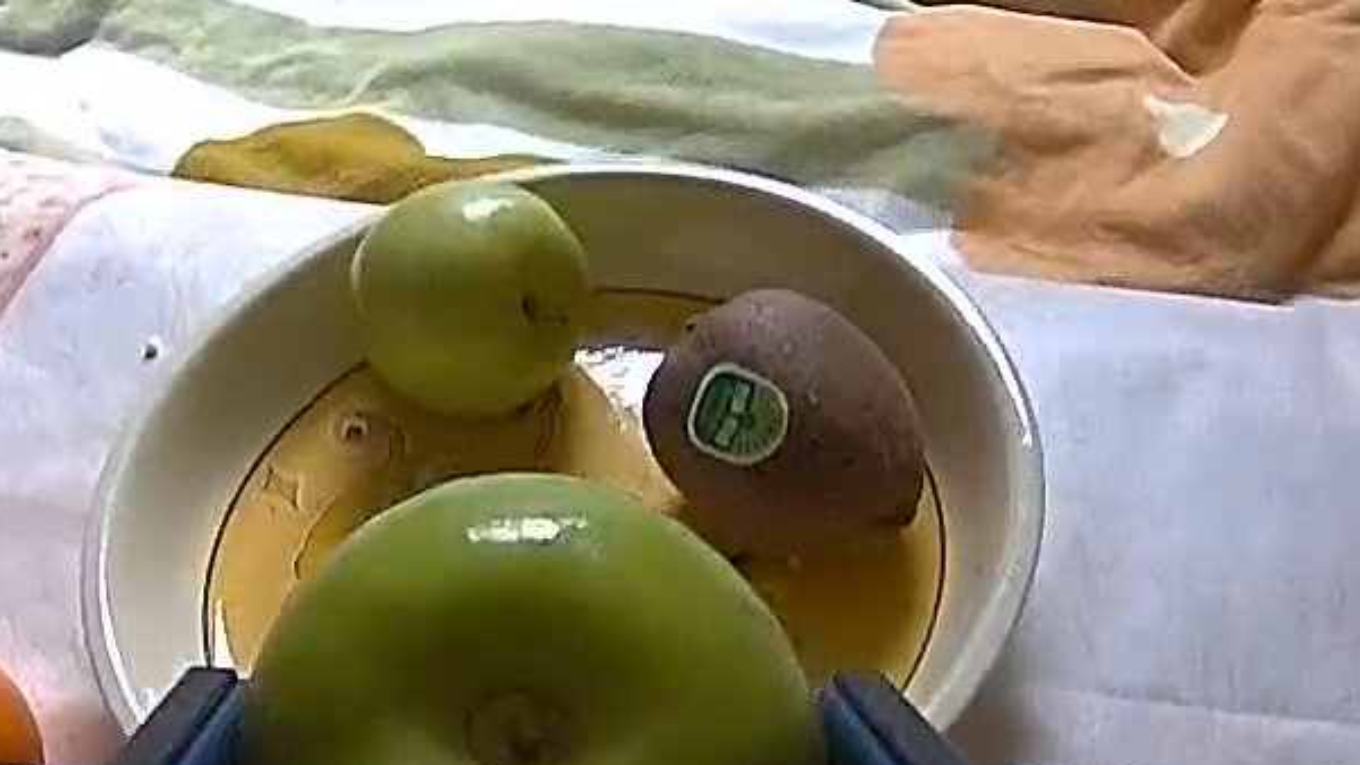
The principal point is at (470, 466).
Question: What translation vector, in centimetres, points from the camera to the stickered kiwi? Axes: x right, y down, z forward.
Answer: (5.2, 2.2, 33.3)

